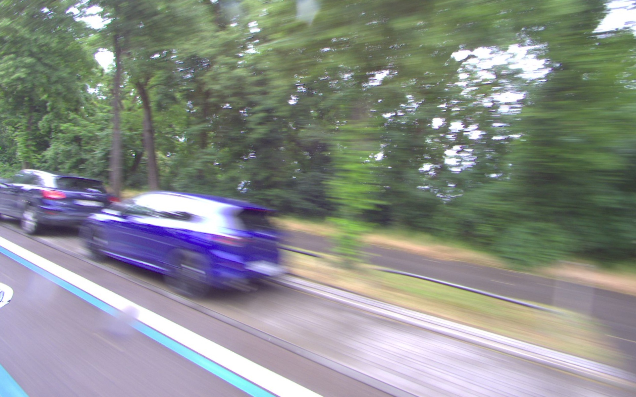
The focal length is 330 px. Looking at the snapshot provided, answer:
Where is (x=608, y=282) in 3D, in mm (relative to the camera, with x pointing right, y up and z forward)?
(7515, -1883, 8494)

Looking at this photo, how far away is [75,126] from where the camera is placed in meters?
27.5

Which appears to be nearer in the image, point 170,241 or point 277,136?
point 170,241

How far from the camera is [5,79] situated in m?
15.2

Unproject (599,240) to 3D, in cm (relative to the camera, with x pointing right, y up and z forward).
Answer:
(869, -97, 1014)

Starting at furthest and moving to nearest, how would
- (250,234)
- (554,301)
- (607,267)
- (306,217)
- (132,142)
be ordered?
(132,142)
(306,217)
(607,267)
(554,301)
(250,234)

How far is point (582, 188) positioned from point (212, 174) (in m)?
21.2

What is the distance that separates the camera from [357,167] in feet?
22.3

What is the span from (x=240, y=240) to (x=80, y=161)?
1241 inches

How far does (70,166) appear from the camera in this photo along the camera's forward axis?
2520 cm

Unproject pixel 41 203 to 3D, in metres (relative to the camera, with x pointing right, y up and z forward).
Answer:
(-6.35, 0.09, 7.47)

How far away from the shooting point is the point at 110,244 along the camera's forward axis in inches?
227

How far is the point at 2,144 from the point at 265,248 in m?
64.5

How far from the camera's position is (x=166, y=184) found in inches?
991

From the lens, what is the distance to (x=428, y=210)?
53.8 ft

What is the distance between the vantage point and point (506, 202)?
11.6m

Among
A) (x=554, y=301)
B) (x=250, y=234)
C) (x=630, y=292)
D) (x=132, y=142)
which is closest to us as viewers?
(x=250, y=234)

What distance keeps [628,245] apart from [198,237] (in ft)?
42.7

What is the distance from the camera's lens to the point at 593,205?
9.82 metres

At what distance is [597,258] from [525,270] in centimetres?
345

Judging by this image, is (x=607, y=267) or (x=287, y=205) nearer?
(x=607, y=267)

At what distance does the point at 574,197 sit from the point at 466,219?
3118 millimetres

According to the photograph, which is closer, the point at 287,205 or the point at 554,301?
the point at 554,301
